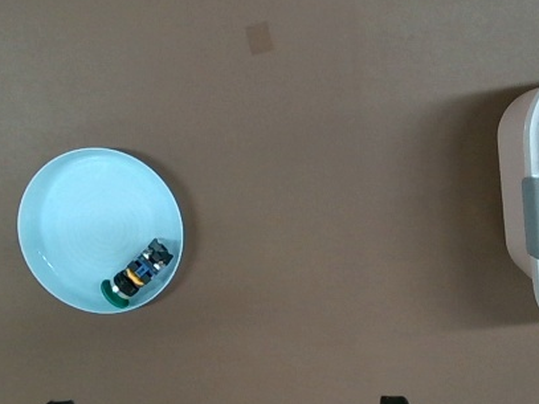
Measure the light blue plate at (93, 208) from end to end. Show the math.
Physical size ≈ 18.3 cm
Opposite edges: (100, 149), (100, 313)
Size in the image = 313 − 149 = 164 px
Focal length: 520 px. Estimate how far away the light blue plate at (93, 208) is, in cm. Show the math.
Depth = focal length × physical size ÷ size in the image = 520 × 18.3 ÷ 164 = 58.0 cm
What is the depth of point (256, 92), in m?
0.539
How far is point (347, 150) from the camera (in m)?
0.543
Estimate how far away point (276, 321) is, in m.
0.581
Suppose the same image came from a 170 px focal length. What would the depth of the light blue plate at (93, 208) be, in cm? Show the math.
Depth = focal length × physical size ÷ size in the image = 170 × 18.3 ÷ 164 = 19.0 cm
